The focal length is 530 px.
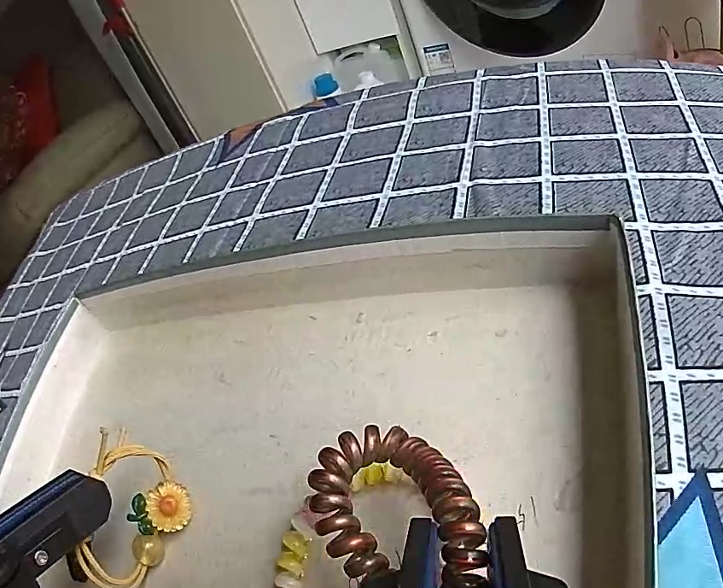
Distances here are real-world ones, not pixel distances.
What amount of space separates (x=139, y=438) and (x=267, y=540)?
97 millimetres

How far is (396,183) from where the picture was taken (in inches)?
11.29

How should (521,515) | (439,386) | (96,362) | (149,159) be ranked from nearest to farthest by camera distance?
(521,515) < (439,386) < (96,362) < (149,159)

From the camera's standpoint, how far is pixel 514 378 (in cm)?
17.4

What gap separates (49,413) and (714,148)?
385 mm

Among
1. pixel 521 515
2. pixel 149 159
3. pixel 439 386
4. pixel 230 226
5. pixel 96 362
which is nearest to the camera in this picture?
pixel 521 515

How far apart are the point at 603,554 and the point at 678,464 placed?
39 millimetres

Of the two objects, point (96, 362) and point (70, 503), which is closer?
point (70, 503)

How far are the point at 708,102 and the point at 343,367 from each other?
264 millimetres

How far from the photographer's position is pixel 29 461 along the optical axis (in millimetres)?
235

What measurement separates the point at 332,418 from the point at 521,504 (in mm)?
77

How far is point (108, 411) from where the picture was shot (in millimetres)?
251

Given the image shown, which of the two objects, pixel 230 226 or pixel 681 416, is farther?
pixel 230 226

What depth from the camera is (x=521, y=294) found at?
198mm

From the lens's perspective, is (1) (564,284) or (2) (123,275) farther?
(2) (123,275)

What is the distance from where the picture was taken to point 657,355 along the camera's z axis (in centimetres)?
16.2

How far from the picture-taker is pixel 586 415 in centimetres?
15.4

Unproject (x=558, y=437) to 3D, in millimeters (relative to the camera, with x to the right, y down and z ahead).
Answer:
(62, 44, 153)

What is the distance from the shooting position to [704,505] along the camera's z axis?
0.122 meters

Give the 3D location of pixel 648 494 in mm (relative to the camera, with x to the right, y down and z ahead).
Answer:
(67, 46, 104)

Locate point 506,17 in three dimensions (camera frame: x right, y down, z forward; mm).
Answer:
(295, -655, 1066)

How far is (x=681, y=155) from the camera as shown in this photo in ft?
0.751

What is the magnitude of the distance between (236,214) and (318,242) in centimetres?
13.5
